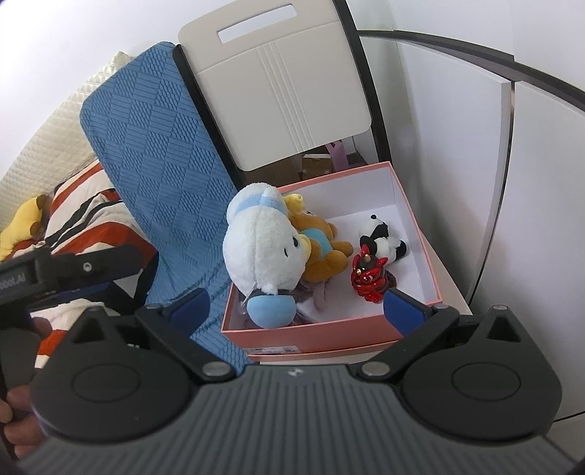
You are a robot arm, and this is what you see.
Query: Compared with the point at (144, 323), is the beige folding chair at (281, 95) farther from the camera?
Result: yes
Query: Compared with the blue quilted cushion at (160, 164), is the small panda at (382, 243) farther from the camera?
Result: no
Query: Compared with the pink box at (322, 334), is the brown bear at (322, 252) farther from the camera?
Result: yes
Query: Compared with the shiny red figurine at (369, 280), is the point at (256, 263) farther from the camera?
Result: no
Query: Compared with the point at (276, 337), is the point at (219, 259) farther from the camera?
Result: yes
